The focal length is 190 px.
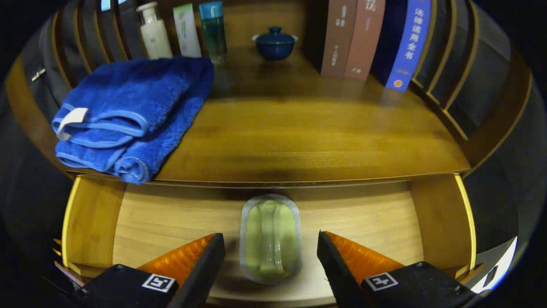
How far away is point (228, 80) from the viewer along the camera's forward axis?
0.258 meters

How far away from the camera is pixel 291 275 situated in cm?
19.2

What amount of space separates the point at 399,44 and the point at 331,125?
183 millimetres

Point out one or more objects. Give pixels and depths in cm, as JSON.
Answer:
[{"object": "drawer", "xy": [156, 217], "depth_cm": 23.7}]

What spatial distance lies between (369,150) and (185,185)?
0.173 m

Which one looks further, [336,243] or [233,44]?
[233,44]

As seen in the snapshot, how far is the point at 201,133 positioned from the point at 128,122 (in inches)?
3.02

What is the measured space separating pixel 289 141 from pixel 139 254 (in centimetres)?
28.2

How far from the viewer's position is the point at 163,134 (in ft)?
0.507

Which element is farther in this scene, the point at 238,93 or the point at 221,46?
the point at 221,46

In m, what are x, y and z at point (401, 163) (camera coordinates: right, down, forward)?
(0.125, 0.010, 0.159)

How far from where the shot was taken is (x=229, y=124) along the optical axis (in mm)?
194

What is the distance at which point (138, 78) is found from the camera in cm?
16.0

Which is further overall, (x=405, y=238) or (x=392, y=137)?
(x=405, y=238)

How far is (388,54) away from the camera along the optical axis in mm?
216

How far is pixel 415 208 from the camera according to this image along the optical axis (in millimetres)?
237

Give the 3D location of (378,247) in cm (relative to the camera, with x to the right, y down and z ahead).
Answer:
(14.5, 14.7, 20.9)

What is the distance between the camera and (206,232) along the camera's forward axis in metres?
0.228
